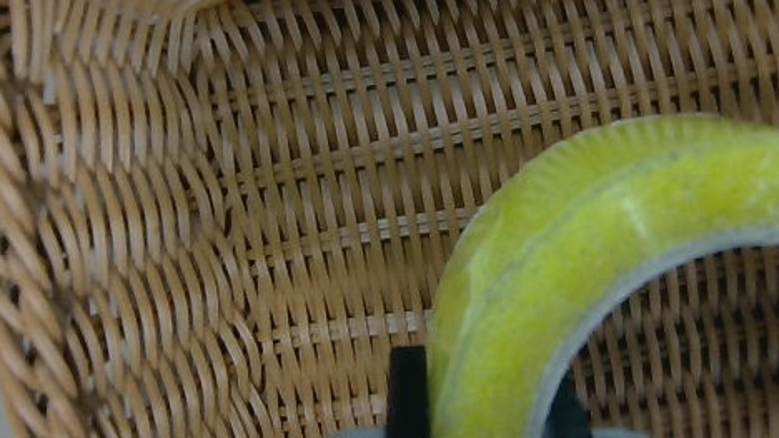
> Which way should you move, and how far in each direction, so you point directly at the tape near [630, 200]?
0.025 m right, 0.047 m up
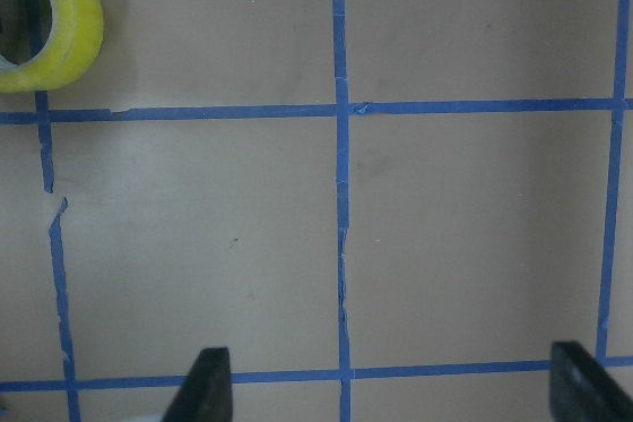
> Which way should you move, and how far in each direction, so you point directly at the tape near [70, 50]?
0.212 m left, 0.116 m up
